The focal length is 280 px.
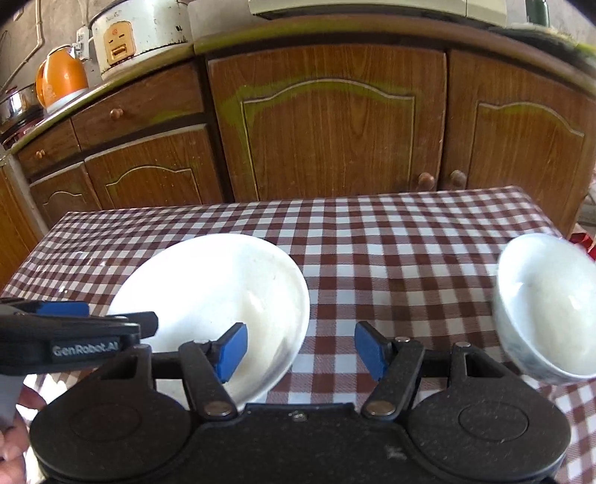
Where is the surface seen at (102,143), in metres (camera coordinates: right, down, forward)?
(-0.444, -0.265, 0.469)

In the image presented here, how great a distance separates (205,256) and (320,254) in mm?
113

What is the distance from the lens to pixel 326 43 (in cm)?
30.7

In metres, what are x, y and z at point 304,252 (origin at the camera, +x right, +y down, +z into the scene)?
(0.005, -0.008, 0.279)

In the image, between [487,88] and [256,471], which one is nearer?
[256,471]

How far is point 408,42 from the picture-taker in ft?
0.922

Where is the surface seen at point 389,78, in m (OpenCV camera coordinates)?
(0.133, -0.268, 0.326)

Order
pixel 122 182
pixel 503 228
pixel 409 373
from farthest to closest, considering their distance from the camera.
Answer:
pixel 122 182 > pixel 503 228 > pixel 409 373

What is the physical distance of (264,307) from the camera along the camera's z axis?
200 millimetres

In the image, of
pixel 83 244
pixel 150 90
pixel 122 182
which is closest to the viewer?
pixel 83 244

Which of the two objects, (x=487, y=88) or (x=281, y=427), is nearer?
(x=281, y=427)

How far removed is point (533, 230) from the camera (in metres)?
0.263

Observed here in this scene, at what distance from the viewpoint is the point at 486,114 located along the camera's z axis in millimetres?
319

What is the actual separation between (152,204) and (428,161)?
1.875 ft

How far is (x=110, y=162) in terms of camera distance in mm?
498

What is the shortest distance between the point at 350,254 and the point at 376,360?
180 millimetres

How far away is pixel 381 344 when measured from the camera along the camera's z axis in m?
0.099

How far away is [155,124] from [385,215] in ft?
1.475

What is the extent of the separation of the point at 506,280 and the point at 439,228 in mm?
147

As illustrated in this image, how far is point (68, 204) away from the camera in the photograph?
591 mm

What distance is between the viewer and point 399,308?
0.218 metres

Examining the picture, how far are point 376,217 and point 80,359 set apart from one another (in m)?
0.320

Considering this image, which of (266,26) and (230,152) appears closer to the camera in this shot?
(266,26)
